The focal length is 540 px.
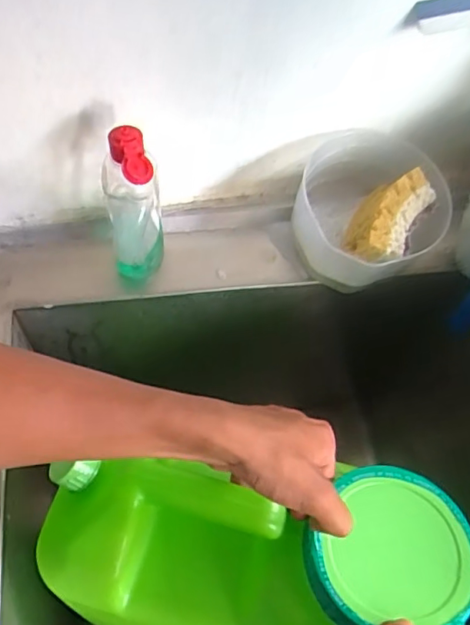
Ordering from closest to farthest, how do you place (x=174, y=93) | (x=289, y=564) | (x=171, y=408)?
1. (x=171, y=408)
2. (x=289, y=564)
3. (x=174, y=93)

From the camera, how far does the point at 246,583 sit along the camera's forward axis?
409 millimetres

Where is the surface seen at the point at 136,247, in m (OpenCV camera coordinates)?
(-0.091, -0.060, 0.503)

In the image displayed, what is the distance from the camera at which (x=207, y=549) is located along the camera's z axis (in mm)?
419

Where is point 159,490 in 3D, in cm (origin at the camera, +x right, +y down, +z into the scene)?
(-5.6, 13.1, 39.7)

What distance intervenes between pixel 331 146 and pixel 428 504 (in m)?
0.344

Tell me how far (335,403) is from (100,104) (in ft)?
2.169

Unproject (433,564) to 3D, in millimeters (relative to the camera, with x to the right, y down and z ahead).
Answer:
(137, 175, 378)

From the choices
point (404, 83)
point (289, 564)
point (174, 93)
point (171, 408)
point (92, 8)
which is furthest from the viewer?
point (404, 83)

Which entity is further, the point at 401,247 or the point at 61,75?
the point at 401,247

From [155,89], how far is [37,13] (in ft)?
0.367

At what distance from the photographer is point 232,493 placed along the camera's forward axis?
398 mm

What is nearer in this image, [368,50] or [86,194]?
[368,50]

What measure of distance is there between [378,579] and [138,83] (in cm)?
42.0

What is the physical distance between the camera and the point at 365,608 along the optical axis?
0.359 m

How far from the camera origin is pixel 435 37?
0.475 meters

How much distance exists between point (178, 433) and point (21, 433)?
0.090 meters

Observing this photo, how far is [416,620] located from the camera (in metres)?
0.357

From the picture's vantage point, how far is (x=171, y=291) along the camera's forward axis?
529mm

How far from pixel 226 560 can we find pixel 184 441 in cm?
14.1

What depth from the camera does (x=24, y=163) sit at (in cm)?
47.5

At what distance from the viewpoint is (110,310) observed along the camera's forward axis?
0.532 m

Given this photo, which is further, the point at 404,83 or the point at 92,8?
the point at 404,83
